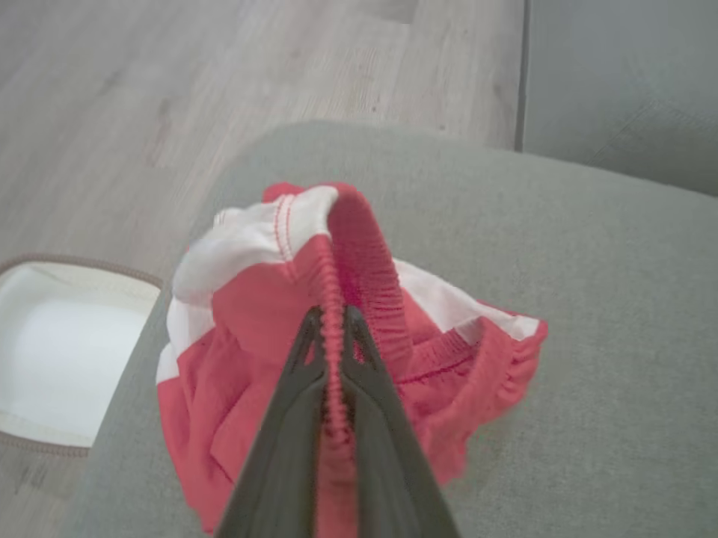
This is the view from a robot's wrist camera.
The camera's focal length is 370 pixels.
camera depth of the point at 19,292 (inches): 19
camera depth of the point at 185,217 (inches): 27
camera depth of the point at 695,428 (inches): 9
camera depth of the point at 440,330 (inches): 9
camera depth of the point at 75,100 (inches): 32
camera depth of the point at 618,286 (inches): 11
